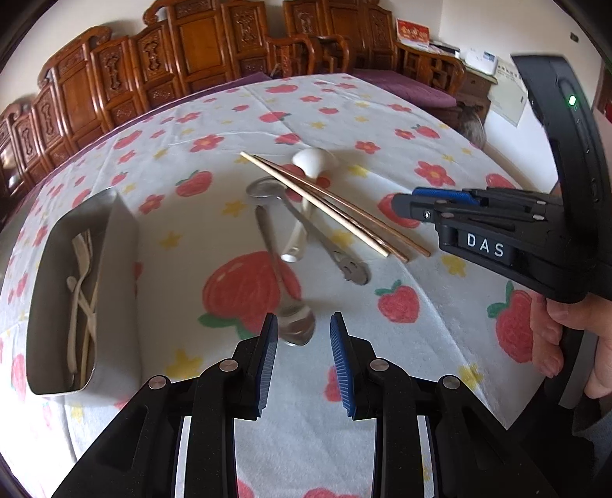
Is it the spot at <474, 123> or the spot at <335, 449> that's closer to the camera?
[a] the spot at <335, 449> [b] the spot at <474, 123>
Answer: a
Is it the spot at <228, 348> or the spot at <287, 262> that's closer to the camera?
[a] the spot at <287, 262> [b] the spot at <228, 348>
Answer: b
Is it the spot at <465, 229> or the spot at <267, 64> that's closer to the camera?
[a] the spot at <267, 64> [b] the spot at <465, 229>
Answer: b
Could you check if the spot at <239, 266> is closer to the camera than 34 centimetres?
[a] Yes [b] No
Answer: a
